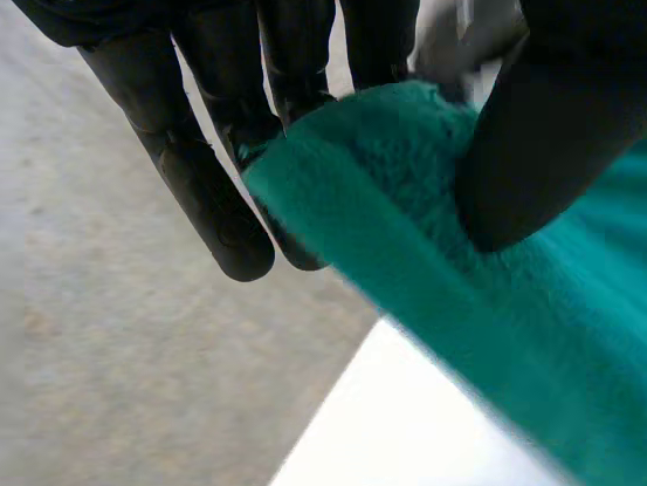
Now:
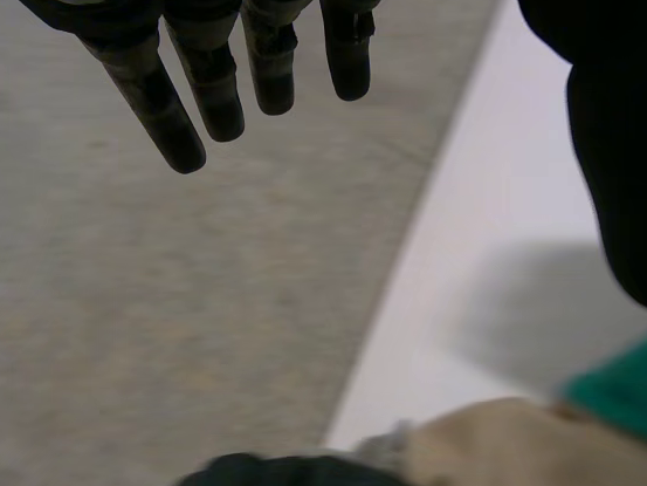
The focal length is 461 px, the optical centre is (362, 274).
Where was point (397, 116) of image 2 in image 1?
[364, 312]
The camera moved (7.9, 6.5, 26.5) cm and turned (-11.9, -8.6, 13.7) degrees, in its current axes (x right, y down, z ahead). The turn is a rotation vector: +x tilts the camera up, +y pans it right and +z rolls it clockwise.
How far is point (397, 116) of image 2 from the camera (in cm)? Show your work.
Same point in image 1: (364, 312)
Lens distortion: small
Corrected for the turn = (364, 312) rotated by (11.9, 8.6, -13.7) degrees = (431, 206)
Disparity in y = 206 - 116 = 90 px
Pixels from centre = 206 - 274 = -68 px
Depth = (focal length · move down - pixels from centre · move ahead) / disparity = (461 · 6.5 - (-68) · 26.5) / 90 = (2996.5 - (-1802)) / 90 = 4798.5 / 90 = 53.3 cm
